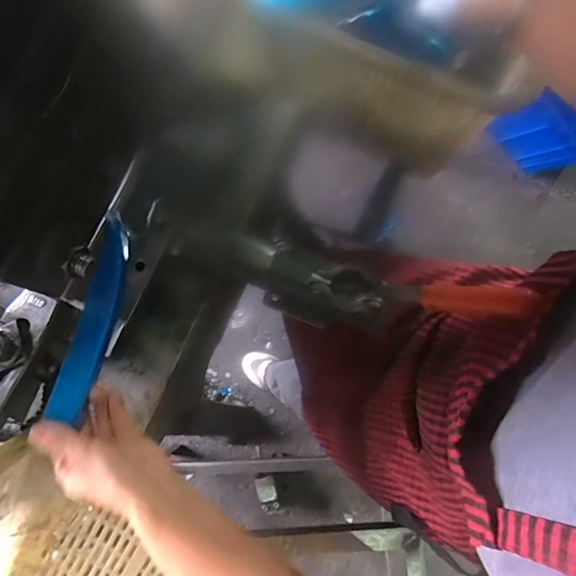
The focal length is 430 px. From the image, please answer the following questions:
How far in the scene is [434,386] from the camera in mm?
461

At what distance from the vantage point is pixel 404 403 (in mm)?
501

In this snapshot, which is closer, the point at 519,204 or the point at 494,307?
the point at 494,307

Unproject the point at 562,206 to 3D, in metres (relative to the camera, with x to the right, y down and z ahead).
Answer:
(0.756, -0.226, 1.190)

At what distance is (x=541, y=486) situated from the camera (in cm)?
23.4

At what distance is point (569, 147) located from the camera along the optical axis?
107.1 cm

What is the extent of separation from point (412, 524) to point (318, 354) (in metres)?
0.275

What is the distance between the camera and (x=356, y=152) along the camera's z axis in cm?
107.4

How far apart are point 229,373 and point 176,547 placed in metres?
0.881

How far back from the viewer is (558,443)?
0.236m

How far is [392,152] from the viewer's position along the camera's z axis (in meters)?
1.075

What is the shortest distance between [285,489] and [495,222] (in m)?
0.920

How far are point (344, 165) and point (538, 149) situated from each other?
50.2 centimetres

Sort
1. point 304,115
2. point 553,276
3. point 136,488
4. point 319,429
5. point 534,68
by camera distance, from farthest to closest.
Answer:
point 304,115 → point 319,429 → point 534,68 → point 136,488 → point 553,276

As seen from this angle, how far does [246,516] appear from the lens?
1125mm

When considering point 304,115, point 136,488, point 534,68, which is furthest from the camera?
point 304,115

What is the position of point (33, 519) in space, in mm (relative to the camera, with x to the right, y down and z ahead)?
(-306, 278, 519)

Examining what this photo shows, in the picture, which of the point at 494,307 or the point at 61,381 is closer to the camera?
the point at 494,307

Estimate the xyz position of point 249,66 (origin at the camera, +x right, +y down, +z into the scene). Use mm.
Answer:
(-85, -486, 947)

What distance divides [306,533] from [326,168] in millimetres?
858

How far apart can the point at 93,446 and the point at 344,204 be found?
3.254 ft

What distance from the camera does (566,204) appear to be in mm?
1188

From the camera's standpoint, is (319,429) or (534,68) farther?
(319,429)
